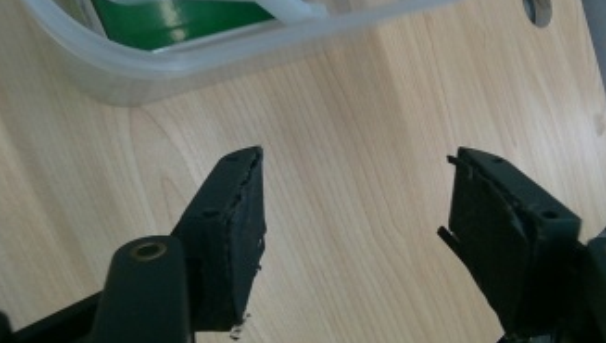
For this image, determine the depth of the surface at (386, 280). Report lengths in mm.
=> 274 millimetres
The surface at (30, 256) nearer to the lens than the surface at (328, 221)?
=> yep
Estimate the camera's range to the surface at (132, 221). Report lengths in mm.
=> 202 millimetres
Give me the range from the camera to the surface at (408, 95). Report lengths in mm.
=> 290 millimetres
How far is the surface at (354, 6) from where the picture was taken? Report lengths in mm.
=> 267 millimetres
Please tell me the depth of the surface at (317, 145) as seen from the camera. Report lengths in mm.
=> 252 millimetres
